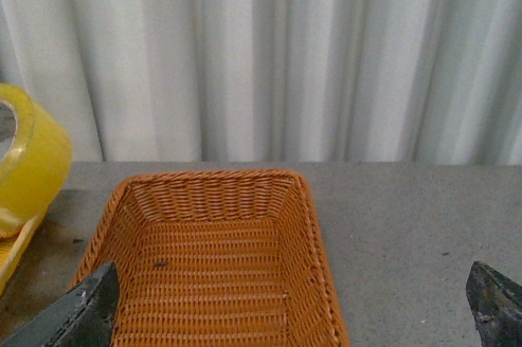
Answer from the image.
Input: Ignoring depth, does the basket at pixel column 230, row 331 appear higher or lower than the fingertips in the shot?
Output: lower
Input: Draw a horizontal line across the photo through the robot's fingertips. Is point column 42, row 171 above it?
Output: yes
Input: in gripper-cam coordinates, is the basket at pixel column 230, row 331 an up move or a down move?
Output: down
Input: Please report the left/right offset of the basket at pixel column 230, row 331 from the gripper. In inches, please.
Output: left 1.1 in
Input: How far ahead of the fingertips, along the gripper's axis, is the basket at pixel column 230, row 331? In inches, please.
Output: 7.9 in
